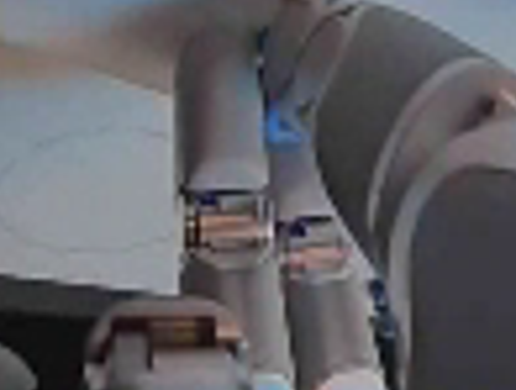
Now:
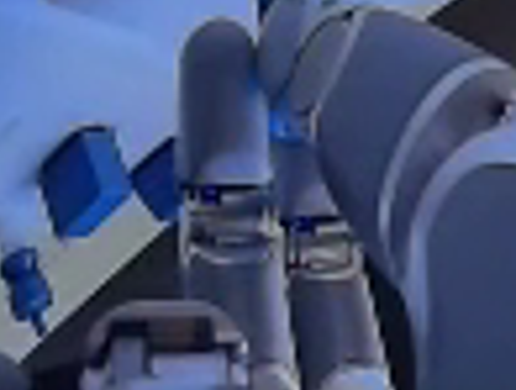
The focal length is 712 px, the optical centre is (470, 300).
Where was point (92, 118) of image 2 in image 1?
out of view
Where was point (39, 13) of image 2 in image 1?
out of view
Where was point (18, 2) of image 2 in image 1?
out of view
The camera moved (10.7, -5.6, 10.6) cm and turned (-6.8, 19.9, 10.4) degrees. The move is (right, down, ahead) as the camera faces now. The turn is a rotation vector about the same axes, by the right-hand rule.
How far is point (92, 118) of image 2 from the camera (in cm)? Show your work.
Match in image 1: out of view, so can't triangulate
Depth ≈ 17.1 cm
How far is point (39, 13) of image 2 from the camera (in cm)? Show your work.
Match in image 1: out of view, so can't triangulate
Depth ≈ 12.7 cm
